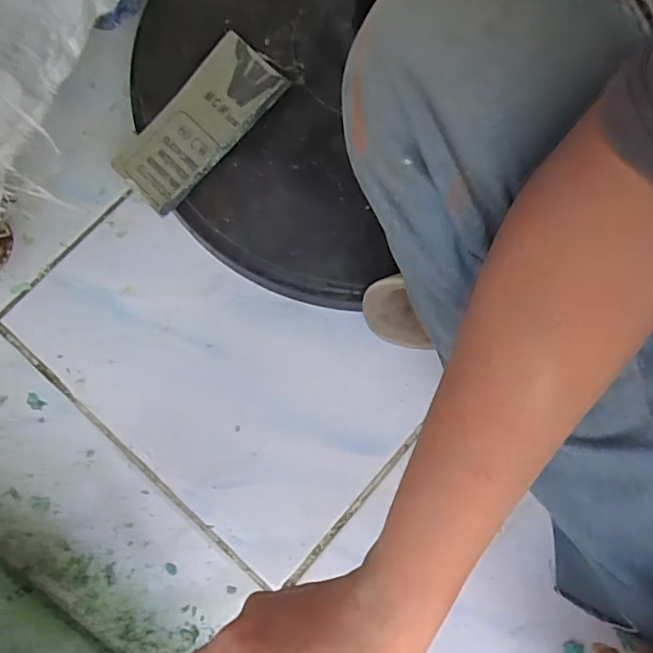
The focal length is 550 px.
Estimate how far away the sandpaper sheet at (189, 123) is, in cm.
41.9
